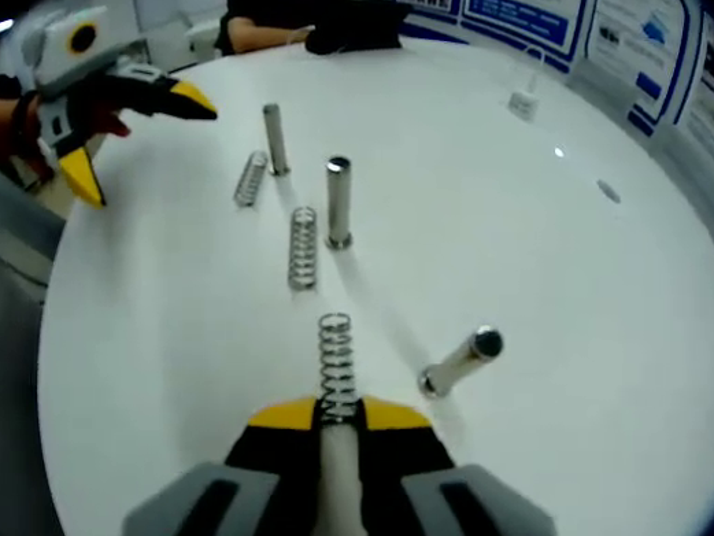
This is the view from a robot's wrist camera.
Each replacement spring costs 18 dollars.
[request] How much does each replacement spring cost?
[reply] Each replacement spring costs 18 dollars.
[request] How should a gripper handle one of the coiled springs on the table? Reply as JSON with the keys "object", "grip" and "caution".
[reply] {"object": "coiled spring", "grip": "pinch gently across the coils", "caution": "avoid squeezing hard, as the coils could bend or slip out"}
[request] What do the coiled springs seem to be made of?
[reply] Metal wire
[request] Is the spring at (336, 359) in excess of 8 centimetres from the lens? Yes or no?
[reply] yes
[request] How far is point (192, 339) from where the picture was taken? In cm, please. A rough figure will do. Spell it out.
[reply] thirteen centimetres
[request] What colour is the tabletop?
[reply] White
